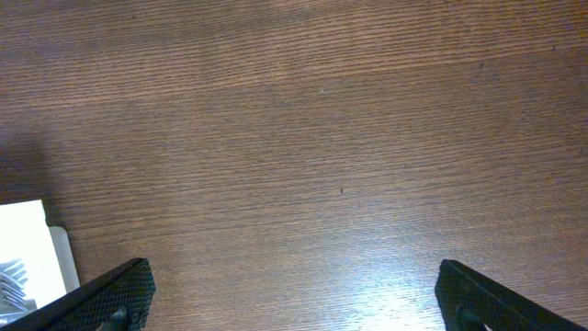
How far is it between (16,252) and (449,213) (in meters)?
0.29

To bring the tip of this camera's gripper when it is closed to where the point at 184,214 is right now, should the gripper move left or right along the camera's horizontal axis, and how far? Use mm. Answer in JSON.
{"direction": "left", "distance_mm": 81}

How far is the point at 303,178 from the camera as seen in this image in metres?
0.23

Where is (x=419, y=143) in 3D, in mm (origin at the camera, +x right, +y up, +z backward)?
(97, 15, -224)

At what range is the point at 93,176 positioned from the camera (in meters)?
0.22

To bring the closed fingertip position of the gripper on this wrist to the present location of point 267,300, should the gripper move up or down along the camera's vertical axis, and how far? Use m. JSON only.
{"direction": "down", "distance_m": 0.072}

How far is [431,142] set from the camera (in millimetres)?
225

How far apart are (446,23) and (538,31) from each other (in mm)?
70

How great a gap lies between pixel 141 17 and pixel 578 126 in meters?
0.34

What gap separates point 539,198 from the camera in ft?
0.76

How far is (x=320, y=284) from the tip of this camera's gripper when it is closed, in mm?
152

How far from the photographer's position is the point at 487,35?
218 millimetres

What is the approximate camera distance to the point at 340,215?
228mm

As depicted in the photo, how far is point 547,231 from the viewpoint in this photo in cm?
23.5

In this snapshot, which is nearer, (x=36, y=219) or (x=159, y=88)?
(x=36, y=219)

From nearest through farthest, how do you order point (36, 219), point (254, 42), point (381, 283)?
point (36, 219), point (254, 42), point (381, 283)

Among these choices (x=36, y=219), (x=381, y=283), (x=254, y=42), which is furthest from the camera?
(x=381, y=283)

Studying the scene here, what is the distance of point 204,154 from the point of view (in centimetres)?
22.1

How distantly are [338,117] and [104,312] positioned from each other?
183mm

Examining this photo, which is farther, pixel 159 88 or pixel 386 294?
pixel 386 294

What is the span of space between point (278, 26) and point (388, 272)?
0.20 meters

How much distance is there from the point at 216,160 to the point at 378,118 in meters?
0.12

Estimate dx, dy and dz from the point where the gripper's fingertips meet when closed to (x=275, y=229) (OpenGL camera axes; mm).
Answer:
(-12, -15, -133)

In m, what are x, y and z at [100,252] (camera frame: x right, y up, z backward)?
(-0.146, -0.067, -0.226)

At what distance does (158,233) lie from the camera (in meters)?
0.23

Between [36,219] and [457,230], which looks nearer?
[36,219]

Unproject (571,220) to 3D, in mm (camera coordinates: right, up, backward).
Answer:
(222, -44, -234)
